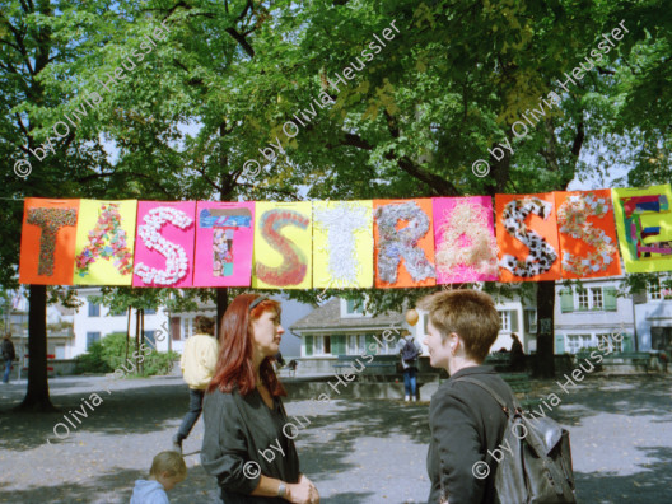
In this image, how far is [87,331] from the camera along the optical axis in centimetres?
5807

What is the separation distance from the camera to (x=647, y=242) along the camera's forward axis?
9590 mm

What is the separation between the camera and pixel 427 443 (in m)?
10.6

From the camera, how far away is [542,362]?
70.1 ft

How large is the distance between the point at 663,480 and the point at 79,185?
13879mm

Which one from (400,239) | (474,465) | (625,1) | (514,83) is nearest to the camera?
(474,465)

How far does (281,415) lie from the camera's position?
318 centimetres

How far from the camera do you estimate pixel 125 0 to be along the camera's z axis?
16964 mm

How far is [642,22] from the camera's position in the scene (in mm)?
5631

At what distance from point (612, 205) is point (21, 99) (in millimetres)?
13317

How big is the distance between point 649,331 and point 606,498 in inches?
1672

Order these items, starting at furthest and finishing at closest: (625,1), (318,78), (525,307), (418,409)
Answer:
(525,307) → (418,409) → (318,78) → (625,1)

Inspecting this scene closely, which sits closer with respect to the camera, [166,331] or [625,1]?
[625,1]

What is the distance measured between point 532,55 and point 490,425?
19.2ft

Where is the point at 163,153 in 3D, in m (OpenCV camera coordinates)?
(-4.65, -2.66, 16.81)

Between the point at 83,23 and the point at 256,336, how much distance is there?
49.2 ft

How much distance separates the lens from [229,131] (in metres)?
17.7

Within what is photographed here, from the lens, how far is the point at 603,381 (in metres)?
22.1

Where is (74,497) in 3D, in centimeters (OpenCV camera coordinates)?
(-303, 283, 719)

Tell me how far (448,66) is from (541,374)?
17013 millimetres

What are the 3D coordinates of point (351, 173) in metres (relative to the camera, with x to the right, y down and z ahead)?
(0.42, -2.06, 16.48)

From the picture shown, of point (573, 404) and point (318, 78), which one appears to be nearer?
point (318, 78)

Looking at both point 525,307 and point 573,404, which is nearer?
point 573,404
